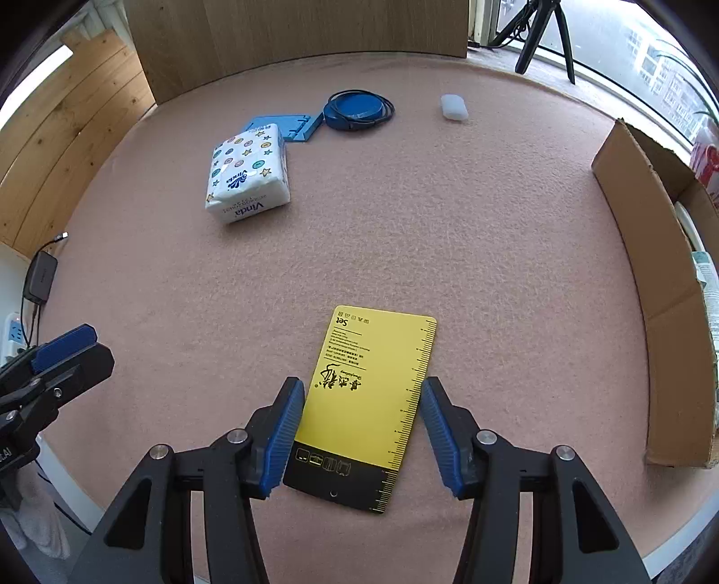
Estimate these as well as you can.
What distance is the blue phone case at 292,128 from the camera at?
approx. 19.3 centimetres
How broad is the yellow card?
approx. 4.8 centimetres
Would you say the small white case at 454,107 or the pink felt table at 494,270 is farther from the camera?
the small white case
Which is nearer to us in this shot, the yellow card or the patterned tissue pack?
the yellow card
